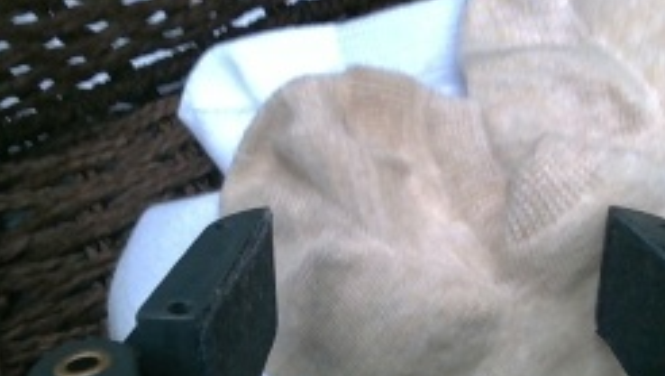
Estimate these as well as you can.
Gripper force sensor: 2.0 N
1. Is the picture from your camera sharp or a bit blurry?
The picture is a bit blurry, with soft detail.
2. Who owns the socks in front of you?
I can't tell from the photo.
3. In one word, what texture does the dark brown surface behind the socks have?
Woven
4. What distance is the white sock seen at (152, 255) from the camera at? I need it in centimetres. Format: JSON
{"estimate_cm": 14.6}
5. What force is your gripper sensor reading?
It reads 2.0 N.
